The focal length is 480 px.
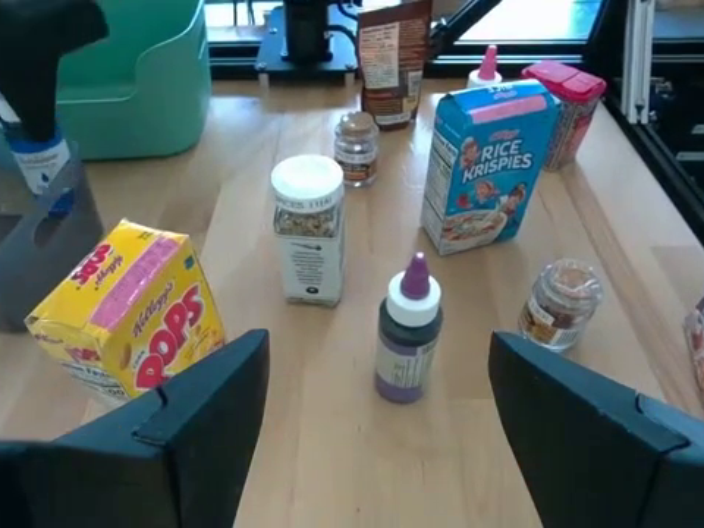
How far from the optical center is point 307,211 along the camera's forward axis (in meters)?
0.290

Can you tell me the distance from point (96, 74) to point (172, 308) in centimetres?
47.6

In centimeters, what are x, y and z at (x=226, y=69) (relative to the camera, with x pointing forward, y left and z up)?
(60.1, 16.1, 24.8)

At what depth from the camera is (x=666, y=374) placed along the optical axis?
326 mm

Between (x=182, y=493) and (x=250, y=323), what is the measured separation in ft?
0.966

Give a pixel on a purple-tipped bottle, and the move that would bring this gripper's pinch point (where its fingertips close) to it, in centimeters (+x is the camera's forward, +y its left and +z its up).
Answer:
(407, 330), offset (14.4, -2.3, -1.5)

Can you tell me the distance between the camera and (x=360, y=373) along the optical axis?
32.4 cm

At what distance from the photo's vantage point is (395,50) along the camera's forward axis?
480 millimetres

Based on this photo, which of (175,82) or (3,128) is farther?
(175,82)

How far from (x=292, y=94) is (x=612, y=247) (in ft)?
1.294

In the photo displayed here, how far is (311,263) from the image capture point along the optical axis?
1.064ft

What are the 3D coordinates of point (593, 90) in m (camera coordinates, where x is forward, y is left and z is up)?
(0.428, -0.213, 0.154)

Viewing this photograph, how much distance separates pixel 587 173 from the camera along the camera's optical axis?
480mm

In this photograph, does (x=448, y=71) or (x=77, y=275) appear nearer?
(x=77, y=275)

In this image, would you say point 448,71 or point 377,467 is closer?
point 377,467

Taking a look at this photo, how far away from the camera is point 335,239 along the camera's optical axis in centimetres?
31.1

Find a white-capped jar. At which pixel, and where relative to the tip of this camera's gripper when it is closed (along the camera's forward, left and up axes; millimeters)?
[308,228], offset (191, 34, 43)

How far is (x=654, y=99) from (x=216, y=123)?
0.570 metres

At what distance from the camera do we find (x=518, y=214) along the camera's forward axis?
1.286ft
